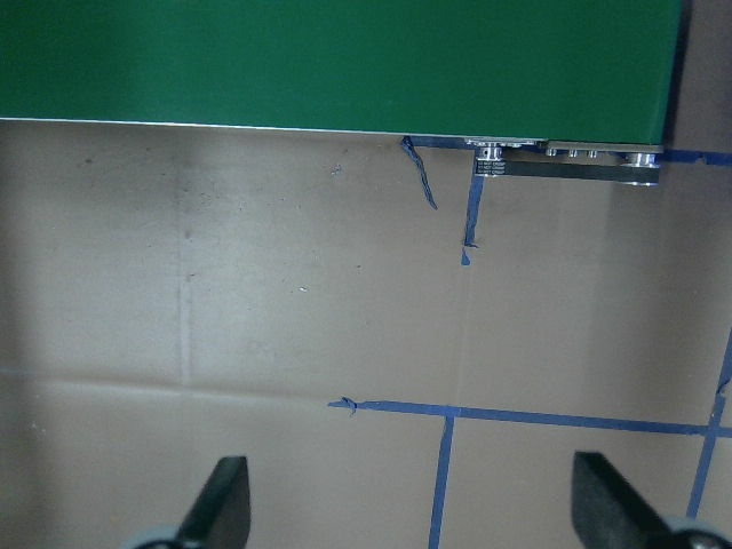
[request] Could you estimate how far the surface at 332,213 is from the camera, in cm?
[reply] 45.3
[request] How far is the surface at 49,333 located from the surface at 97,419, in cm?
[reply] 9.3
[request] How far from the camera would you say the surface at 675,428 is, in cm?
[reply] 48.0
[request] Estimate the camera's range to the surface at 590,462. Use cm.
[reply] 13.5
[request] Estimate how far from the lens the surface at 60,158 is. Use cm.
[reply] 45.4
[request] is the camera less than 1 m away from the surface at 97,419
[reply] Yes.
